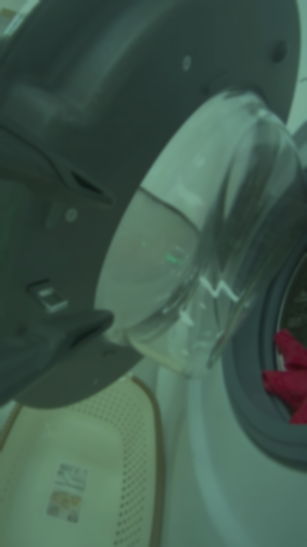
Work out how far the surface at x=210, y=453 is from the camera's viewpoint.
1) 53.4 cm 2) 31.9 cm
2
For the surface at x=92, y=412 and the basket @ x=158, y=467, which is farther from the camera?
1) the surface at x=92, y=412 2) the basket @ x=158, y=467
1
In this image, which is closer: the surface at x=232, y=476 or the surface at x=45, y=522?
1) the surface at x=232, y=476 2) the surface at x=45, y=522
1
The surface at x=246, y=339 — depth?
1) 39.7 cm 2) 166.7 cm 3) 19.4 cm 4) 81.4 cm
1
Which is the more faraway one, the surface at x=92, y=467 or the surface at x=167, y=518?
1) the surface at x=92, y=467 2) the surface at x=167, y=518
1
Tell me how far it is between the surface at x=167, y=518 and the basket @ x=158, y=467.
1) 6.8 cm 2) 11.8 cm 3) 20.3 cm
1
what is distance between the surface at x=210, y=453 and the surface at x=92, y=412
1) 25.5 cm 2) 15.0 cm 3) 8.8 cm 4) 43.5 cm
1
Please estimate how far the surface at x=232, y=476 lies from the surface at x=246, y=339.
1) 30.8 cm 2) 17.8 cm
2
